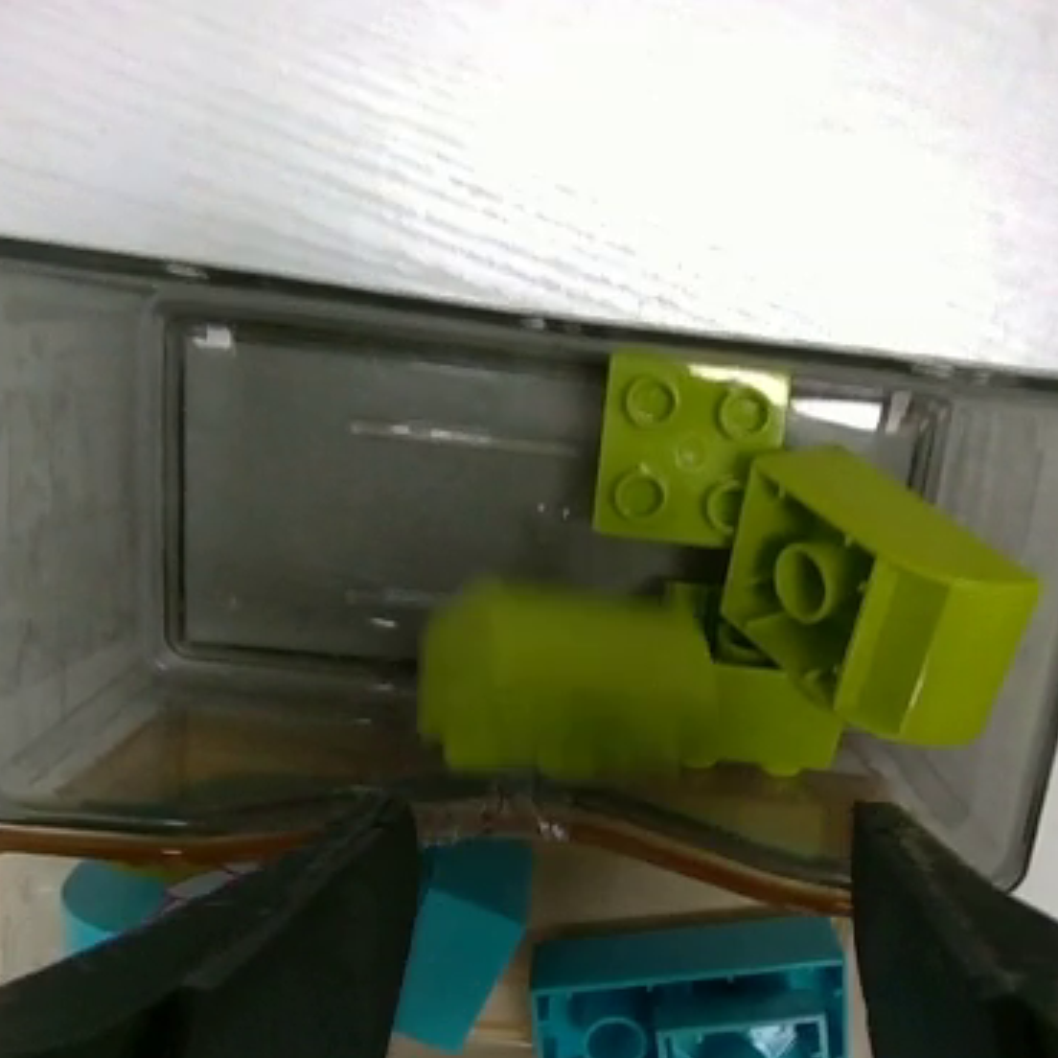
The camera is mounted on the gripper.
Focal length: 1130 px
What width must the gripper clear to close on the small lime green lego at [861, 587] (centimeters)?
I'd estimate 3.7cm.
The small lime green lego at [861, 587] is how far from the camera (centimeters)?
The depth is 18.0cm.
